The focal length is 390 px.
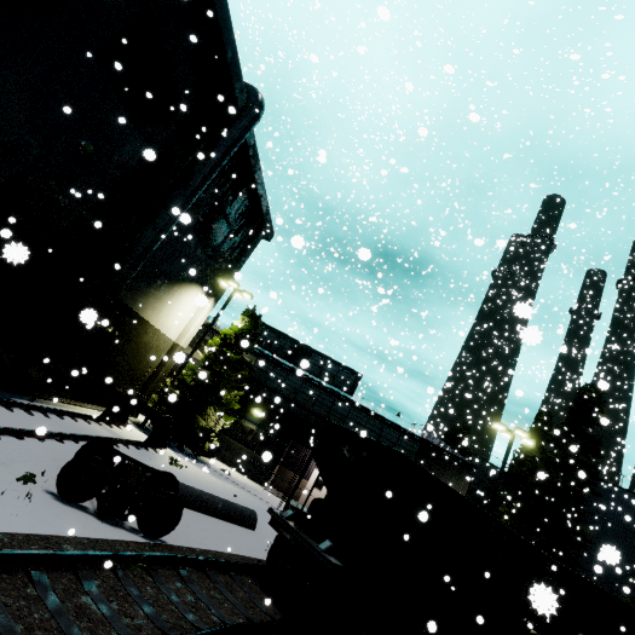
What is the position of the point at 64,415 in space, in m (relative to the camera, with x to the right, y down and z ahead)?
(-9.62, 3.68, 15.55)

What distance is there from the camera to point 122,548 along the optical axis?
8288 mm

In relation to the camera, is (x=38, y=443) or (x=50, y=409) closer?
(x=38, y=443)

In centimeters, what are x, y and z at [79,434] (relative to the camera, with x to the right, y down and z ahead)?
(-779, 380, 1337)

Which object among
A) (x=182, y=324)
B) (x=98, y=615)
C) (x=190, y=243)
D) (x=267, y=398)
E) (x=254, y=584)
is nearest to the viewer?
(x=98, y=615)

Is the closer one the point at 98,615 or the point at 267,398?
the point at 98,615

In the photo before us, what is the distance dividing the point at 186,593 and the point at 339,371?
966 inches

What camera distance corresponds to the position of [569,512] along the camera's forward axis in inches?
1289

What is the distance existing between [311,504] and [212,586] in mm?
3487

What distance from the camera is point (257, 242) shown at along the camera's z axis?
2899 centimetres

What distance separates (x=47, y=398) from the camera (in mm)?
17151

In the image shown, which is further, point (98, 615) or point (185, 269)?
point (185, 269)

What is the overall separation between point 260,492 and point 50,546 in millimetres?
18128

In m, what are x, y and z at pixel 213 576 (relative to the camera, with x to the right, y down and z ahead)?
(-2.28, 5.71, 9.05)

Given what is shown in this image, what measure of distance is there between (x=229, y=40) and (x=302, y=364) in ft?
52.1

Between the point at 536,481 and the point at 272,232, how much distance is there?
87.1 feet

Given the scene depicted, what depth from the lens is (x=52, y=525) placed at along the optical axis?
7871mm

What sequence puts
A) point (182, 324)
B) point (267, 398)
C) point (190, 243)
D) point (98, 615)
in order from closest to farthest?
point (98, 615)
point (190, 243)
point (182, 324)
point (267, 398)

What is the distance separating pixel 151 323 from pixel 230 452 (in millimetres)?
10551

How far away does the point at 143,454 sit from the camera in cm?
1696

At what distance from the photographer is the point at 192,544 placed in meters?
10.7

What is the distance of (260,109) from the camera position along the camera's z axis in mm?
18108

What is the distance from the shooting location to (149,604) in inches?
271
